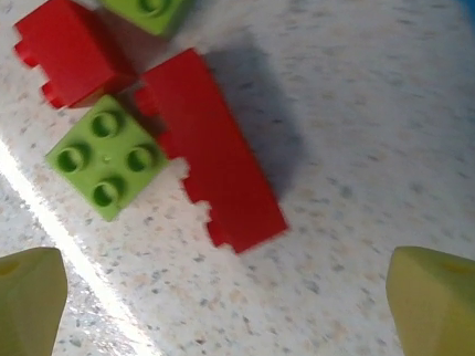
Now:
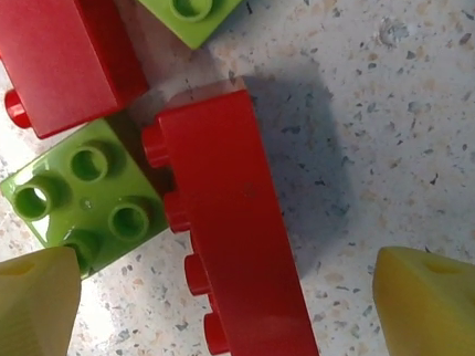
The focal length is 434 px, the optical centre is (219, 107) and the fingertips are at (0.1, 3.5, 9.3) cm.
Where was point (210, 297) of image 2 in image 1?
[207, 204]
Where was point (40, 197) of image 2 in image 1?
[73, 158]
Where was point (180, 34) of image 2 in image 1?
[147, 27]
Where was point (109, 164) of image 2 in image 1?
[118, 124]
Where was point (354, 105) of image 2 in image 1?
[285, 58]
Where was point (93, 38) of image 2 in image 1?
[91, 36]
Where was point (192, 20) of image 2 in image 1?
[152, 14]
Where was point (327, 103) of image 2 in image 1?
[266, 61]
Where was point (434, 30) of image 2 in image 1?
out of view
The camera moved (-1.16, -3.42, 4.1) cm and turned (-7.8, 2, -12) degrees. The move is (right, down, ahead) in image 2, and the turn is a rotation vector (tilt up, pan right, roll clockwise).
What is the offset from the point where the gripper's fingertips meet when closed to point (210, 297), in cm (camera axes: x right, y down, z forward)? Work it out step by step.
In image 1: (207, 204)
Lens distortion: small
With the camera's turn undone = (207, 204) rotated by (7.8, -2, 12) degrees = (179, 138)
Shift in y = 138 - 297 = -159 px
Pixels from centre = 138 - 107 = 31 px
Depth = (focal length * move down - pixels from centre * move ahead) / shift = (434 * (-3.42) - 31 * 4.1) / (-159) = (-1484.28 - 127.1) / (-159) = -1611.38 / (-159) = 10.1 cm
Right of the camera = (x - centre x) * depth / focal length = (210 - 219) * 10.1 / 434 = -0.2 cm
Down from the camera = (y - centre y) * depth / focal length = (297 - 107) * 10.1 / 434 = 4.4 cm
Offset = (right, down, depth) - fingertips = (-0.2, 4.4, 10.1) - (0.1, 3.5, 9.3) = (-0.3, 0.9, 0.8) cm
Between the fingers? maybe
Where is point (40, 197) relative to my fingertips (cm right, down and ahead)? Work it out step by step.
In image 1: (73, 158)
Lens distortion: small
With the camera's turn undone = (73, 158) rotated by (7.8, -2, 12) degrees = (55, 66)
Shift in y = 66 - 197 = -131 px
Pixels from centre = 66 - 107 = -41 px
Depth = (focal length * move down - pixels from centre * move ahead) / shift = (434 * (-3.42) - (-41) * 4.1) / (-131) = (-1484.28 - (-168.1)) / (-131) = -1316.18 / (-131) = 10.0 cm
Right of the camera = (x - centre x) * depth / focal length = (40 - 219) * 10.0 / 434 = -4.1 cm
Down from the camera = (y - centre y) * depth / focal length = (197 - 107) * 10.0 / 434 = 2.1 cm
Offset = (right, down, depth) - fingertips = (-4.1, 2.1, 10.0) - (0.1, 3.5, 9.3) = (-4.2, -1.4, 0.7) cm
Between the fingers? maybe
